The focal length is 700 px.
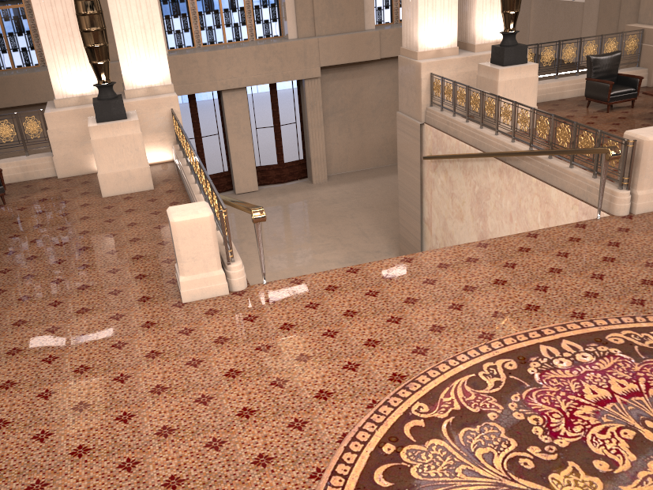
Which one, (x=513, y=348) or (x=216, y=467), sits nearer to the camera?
(x=216, y=467)

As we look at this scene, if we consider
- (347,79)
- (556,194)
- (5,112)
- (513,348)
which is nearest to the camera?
(513,348)

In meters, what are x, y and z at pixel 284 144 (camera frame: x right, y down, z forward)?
(-1.12, -2.66, 18.91)

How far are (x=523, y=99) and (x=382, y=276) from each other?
18.2 ft

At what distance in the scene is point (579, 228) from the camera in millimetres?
7388

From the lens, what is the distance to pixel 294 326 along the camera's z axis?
5880 mm

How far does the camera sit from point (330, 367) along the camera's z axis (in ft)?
17.2

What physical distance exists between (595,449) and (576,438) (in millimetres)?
142

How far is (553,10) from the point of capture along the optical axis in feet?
54.2

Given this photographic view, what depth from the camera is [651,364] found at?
197 inches

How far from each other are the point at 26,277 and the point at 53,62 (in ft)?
14.2

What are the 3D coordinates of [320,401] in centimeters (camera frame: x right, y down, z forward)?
(-4, 110, 485)

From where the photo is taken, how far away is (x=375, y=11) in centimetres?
1892

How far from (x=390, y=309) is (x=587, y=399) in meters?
1.88

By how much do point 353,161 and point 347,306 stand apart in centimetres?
1400

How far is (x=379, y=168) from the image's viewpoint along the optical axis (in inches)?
786

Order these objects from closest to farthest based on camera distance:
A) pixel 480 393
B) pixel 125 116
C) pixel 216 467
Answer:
1. pixel 216 467
2. pixel 480 393
3. pixel 125 116

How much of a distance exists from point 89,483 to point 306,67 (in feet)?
49.0

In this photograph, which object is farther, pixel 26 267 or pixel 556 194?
pixel 556 194

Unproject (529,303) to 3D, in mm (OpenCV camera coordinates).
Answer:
(1734, 499, 5963)

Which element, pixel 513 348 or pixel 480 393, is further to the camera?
pixel 513 348

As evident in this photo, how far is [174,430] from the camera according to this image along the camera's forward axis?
4.65 meters

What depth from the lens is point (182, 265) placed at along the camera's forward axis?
20.7 feet
